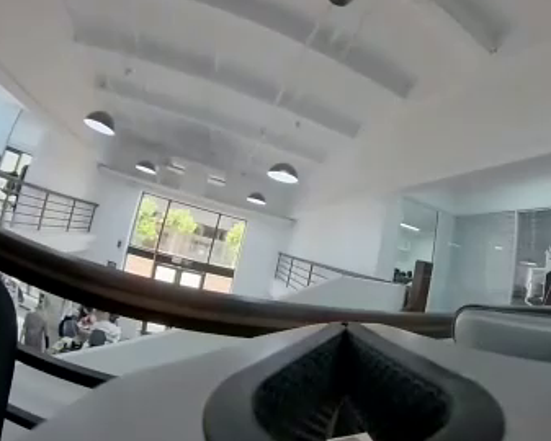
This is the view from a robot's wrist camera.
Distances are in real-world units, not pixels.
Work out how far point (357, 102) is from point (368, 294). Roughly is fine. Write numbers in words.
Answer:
three hundred thirty-five centimetres
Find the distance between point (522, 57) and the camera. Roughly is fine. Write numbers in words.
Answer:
one hundred forty-two centimetres
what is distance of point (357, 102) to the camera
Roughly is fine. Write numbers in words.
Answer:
three hundred ninety-four centimetres
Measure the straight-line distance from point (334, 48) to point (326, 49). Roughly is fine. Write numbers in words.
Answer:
thirteen centimetres
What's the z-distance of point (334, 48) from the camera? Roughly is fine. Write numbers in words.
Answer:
two hundred ninety-five centimetres
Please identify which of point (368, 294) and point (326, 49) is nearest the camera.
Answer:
point (368, 294)
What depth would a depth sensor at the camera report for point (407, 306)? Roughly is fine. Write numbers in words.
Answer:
two hundred forty-three centimetres
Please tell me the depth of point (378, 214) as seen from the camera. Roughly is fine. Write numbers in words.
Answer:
three hundred seventy-nine centimetres
